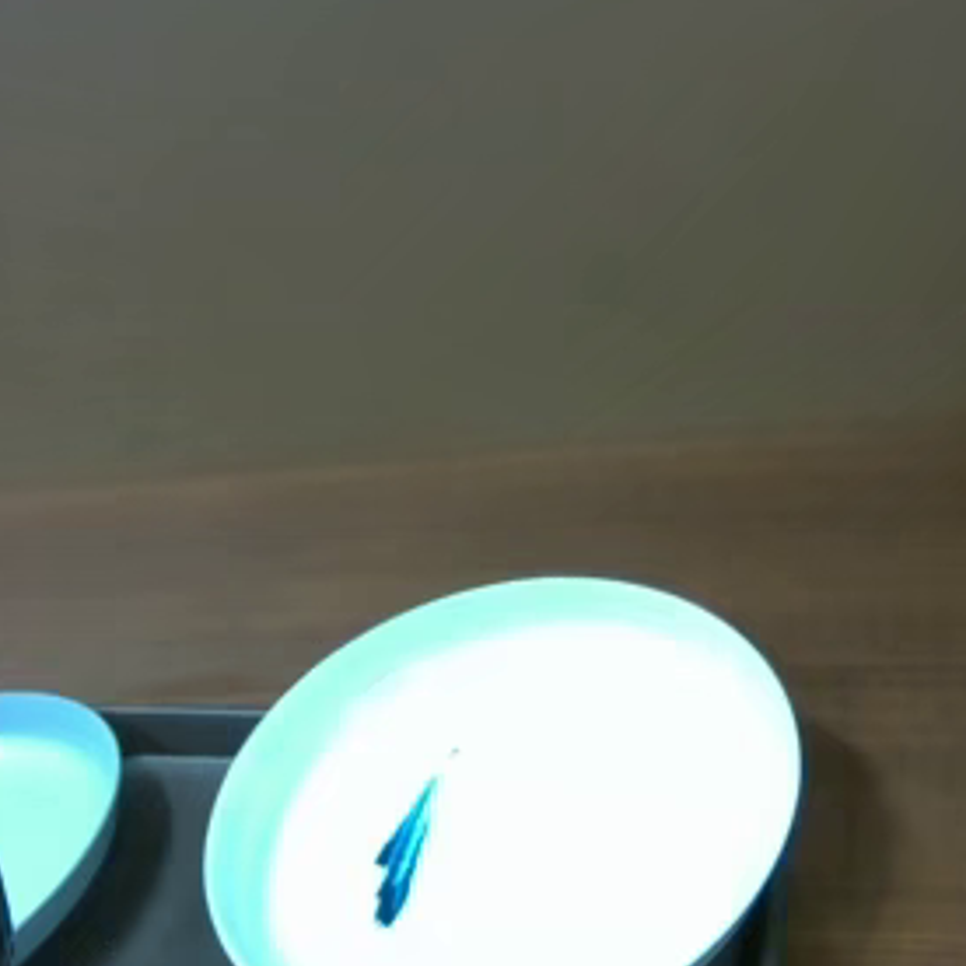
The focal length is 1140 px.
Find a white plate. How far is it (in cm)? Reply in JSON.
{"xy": [568, 694], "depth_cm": 39.9}
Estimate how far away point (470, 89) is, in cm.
56.6
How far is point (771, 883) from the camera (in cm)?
31.7
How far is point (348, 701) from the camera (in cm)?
39.9
